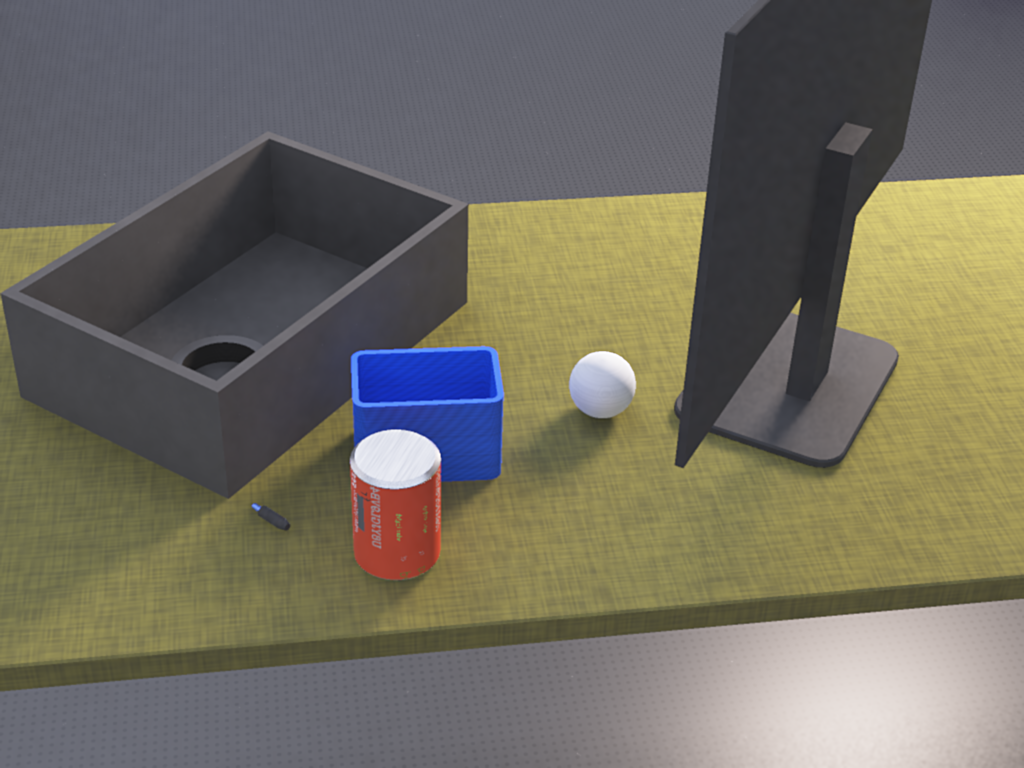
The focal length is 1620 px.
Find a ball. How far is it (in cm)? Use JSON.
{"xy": [602, 385], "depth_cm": 151.2}
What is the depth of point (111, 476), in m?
1.465
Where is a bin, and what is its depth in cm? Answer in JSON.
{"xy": [441, 421], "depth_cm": 143.0}
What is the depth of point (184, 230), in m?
1.659
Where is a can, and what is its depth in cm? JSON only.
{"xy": [396, 504], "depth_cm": 131.2}
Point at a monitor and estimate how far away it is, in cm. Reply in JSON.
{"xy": [795, 224], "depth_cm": 140.4}
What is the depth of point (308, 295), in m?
1.700
